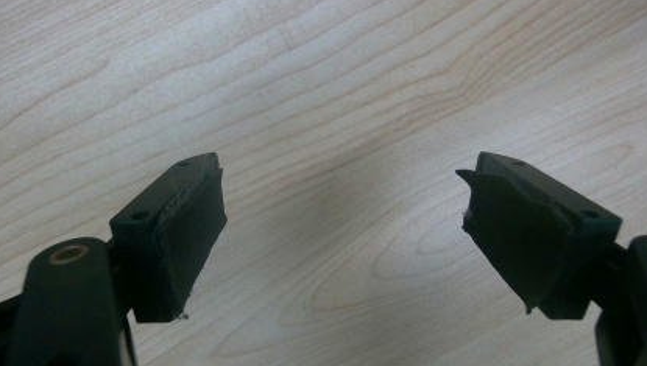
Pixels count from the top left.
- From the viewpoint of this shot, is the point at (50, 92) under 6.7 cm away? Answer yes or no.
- no
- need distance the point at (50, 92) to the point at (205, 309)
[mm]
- 111 mm
